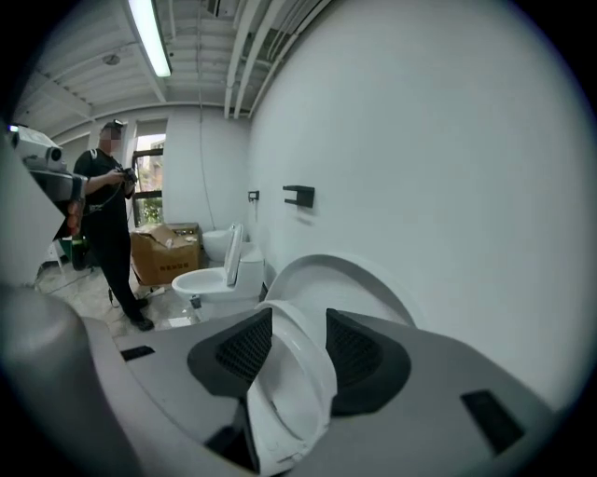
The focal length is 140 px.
Question: The spot at x=315, y=150 — depth (centimetres)? Number only.
Answer: 59

Question: The spot at x=215, y=305 — depth (centimetres)? Number only.
Answer: 93

Question: The spot at x=265, y=140 — depth (centimetres)? Number only.
Answer: 126

